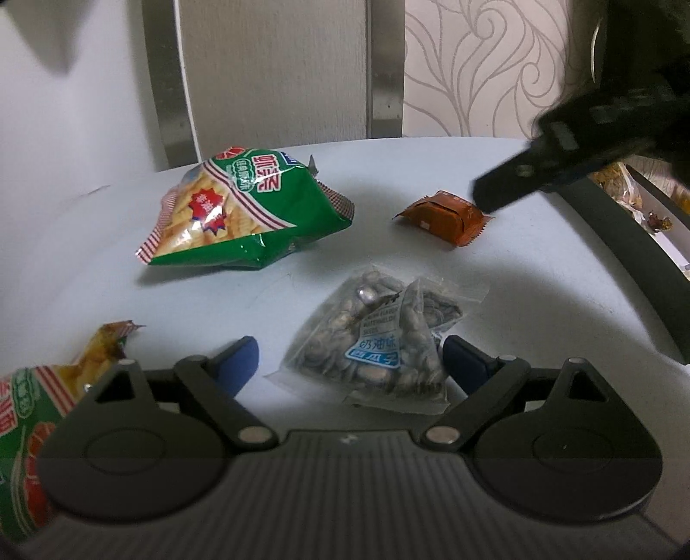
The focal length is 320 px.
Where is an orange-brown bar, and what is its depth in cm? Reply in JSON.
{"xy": [444, 214], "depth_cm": 22.7}
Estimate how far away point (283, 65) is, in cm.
39.8
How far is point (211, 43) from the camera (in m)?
0.35
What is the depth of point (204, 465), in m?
0.05
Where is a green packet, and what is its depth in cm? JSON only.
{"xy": [245, 206], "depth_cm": 19.0}
